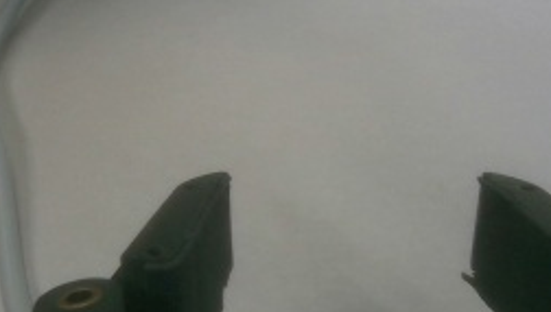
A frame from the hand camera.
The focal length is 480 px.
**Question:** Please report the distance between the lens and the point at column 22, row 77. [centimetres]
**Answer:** 24.1

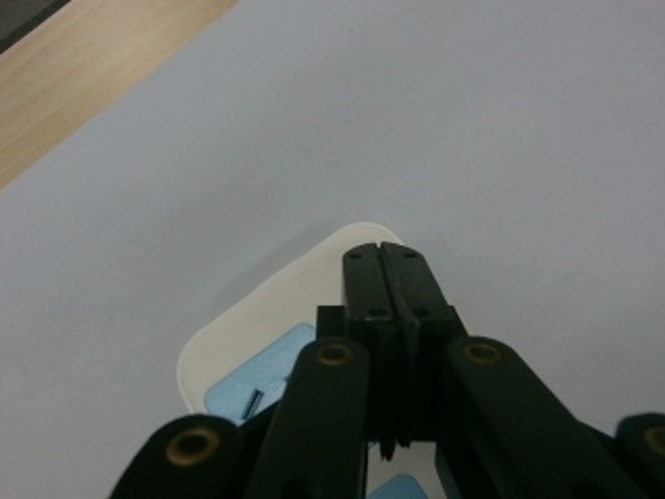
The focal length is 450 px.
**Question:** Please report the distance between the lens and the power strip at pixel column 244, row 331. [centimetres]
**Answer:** 12.1

